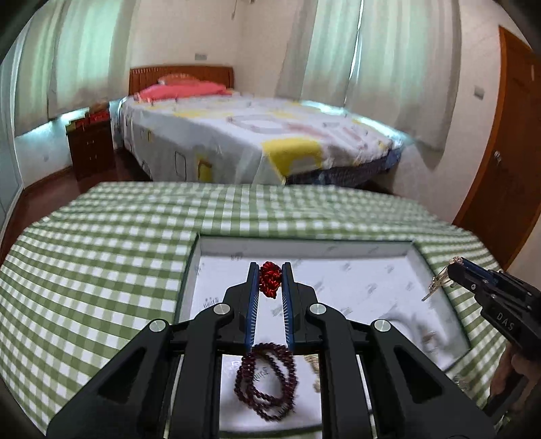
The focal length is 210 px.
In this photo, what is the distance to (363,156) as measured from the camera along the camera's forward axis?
33.91 inches

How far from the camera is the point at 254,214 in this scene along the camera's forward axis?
34.4 cm

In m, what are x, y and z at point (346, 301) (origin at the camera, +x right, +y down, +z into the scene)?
(0.091, 0.101, 0.225)

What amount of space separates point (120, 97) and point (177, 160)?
165.4cm

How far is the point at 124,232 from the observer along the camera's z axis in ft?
0.87

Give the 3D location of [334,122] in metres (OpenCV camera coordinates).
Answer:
(0.373, -0.559, 1.083)

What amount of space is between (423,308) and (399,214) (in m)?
0.30

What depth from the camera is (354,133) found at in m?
1.01

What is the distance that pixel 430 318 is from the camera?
20.0cm

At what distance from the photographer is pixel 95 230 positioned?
0.832 feet

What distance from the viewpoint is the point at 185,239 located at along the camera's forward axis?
27.7 cm

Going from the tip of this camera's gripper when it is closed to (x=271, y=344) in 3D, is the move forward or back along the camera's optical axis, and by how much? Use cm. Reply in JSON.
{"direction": "forward", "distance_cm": 3.8}

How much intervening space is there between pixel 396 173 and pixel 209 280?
1736 mm

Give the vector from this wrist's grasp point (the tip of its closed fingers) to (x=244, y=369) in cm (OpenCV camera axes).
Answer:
(-2.3, 9.8, 1.4)

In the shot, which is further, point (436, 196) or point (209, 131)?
point (436, 196)

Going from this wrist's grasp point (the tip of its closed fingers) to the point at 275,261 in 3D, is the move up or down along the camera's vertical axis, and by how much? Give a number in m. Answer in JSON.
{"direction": "down", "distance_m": 0.022}

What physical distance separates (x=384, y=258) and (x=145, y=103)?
175.8 centimetres

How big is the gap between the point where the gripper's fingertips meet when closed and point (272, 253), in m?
0.13

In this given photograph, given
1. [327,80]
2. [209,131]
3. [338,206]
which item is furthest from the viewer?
[327,80]

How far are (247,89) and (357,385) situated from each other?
2794mm

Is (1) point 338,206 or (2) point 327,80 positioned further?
(2) point 327,80

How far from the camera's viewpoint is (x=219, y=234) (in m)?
0.25

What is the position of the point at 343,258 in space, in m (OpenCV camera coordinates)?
(0.103, 0.058, 0.281)

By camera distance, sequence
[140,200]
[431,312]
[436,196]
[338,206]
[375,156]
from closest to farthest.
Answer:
[431,312] → [140,200] → [338,206] → [375,156] → [436,196]

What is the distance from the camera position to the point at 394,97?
1.17 m

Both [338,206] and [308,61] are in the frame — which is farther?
[308,61]

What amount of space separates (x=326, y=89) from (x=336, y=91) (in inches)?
3.95
